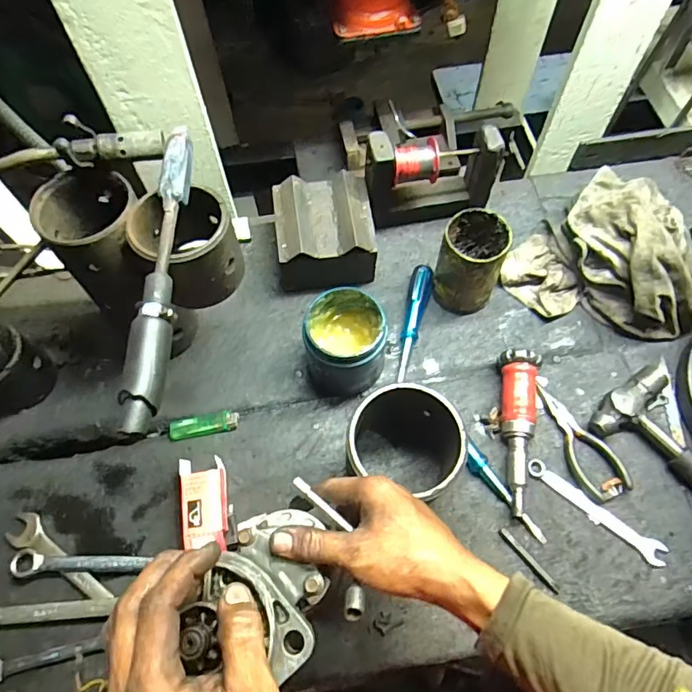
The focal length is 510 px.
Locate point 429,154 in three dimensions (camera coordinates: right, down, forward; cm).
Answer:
(9.9, -22.9, 60.5)

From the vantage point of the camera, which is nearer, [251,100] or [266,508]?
[266,508]

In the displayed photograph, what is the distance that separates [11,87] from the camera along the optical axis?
5.118 ft

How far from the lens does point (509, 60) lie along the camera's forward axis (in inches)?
41.96

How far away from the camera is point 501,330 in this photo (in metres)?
0.645

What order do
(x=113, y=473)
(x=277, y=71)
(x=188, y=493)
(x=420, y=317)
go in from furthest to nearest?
(x=277, y=71) > (x=420, y=317) > (x=113, y=473) > (x=188, y=493)

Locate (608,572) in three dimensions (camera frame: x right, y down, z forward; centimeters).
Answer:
(26.7, 23.0, 51.6)

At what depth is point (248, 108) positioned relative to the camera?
6.480 feet

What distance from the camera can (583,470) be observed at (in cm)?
56.4

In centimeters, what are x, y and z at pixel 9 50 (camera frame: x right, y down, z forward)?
(-135.4, -118.9, 204.3)

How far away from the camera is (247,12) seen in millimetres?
1780

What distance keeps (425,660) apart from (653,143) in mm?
750

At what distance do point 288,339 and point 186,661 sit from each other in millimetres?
392

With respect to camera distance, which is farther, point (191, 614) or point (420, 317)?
point (420, 317)

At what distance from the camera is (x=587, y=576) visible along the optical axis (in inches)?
20.24

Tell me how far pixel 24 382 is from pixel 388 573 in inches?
18.88

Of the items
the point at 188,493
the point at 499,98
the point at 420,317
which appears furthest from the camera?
the point at 499,98

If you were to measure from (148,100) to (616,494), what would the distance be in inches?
29.60

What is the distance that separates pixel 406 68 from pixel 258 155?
2.268 feet

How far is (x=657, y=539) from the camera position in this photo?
1.735 feet

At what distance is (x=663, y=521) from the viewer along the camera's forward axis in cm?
53.7

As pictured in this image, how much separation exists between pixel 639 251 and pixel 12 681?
787mm

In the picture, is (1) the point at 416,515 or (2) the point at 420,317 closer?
(1) the point at 416,515
